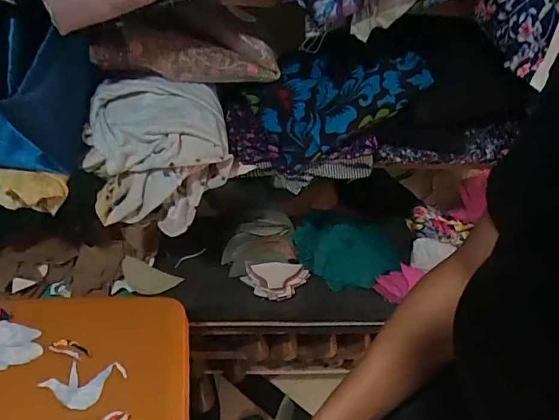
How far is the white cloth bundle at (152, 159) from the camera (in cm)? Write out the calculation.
Edge pixels: (164, 78), (164, 233)
Actual span ≈ 21.4 cm
Apparent span = 233 - 78 = 155 px
Focal length ≈ 460 px
Distance = focal length × actual span / apparent span = 460 × 21.4 / 155 = 63.5 cm
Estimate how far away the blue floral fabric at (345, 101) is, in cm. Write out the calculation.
Edge pixels: (266, 133), (417, 52)
Actual span ≈ 24.2 cm
Apparent span = √((417 - 266)² + (133 - 52)²) = 171 px
Distance = focal length × actual span / apparent span = 460 × 24.2 / 171 = 65.1 cm
